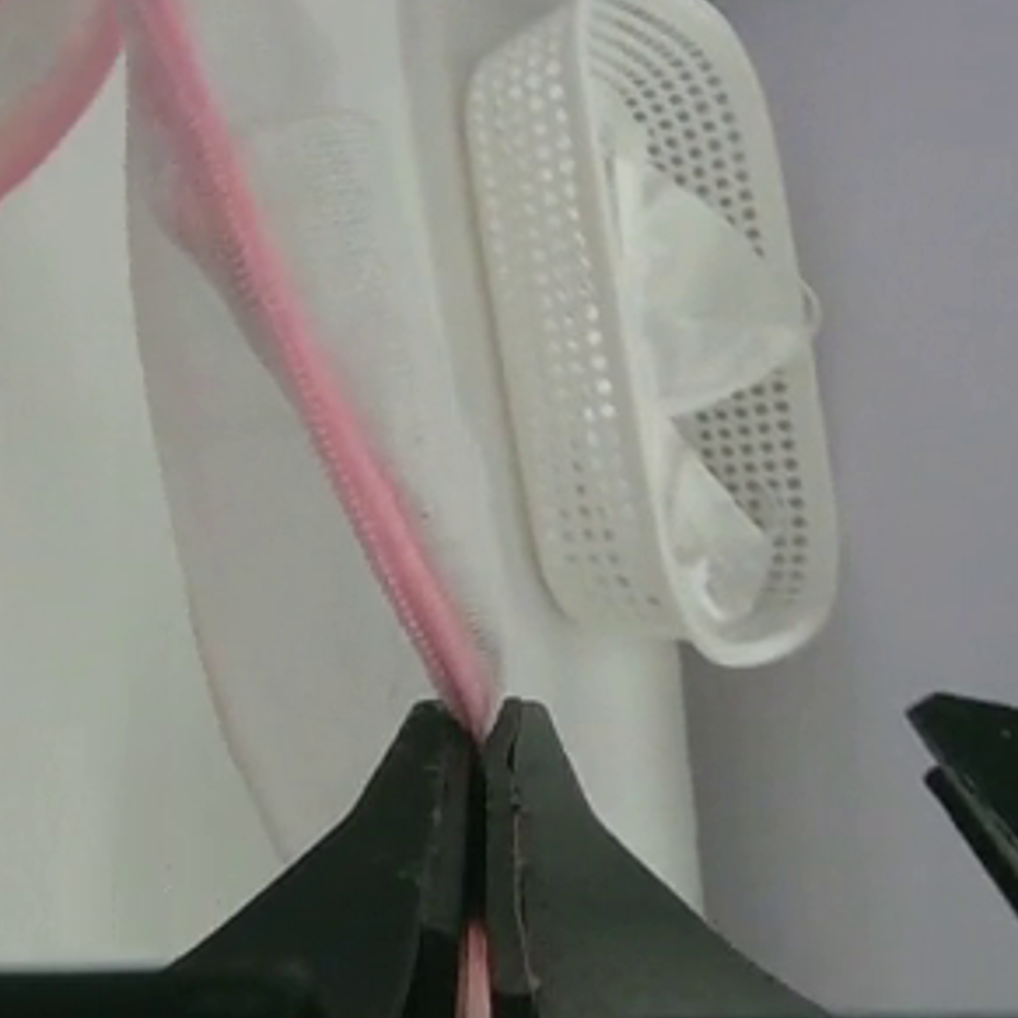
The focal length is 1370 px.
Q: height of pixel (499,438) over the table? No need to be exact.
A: roughly 0.00 m
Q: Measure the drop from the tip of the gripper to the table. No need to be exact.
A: roughly 0.28 m
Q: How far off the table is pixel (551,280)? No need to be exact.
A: roughly 0.05 m
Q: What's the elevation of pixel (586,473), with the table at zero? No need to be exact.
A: roughly 0.05 m
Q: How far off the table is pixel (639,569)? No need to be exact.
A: roughly 0.07 m
